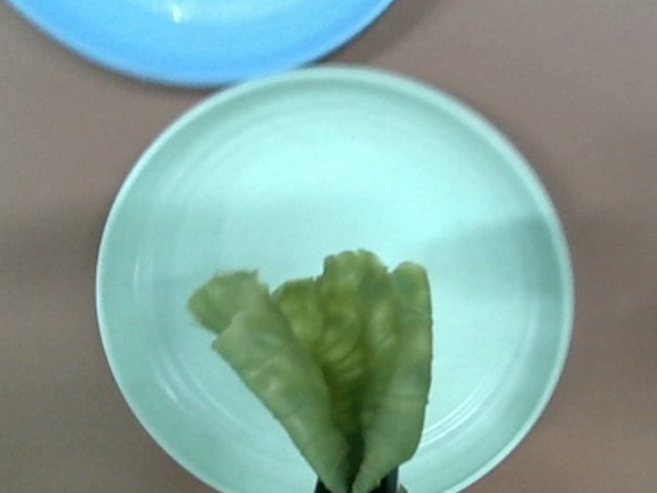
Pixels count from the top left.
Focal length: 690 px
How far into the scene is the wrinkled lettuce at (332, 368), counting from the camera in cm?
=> 15.7 cm.
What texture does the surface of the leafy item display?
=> Its surface is wrinkled, with pale veins visible across it.
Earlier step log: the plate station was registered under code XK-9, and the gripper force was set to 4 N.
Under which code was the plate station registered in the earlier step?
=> The plate station was registered under code XK-9.
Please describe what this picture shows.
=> A folded green leaf resembling lettuce is held at the lower edge of the view above a pale green plate, with part of a blue plate visible at the top on a brownish surface.
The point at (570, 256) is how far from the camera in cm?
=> 30.4 cm.
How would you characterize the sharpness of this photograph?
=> Somewhat soft and slightly blurry.
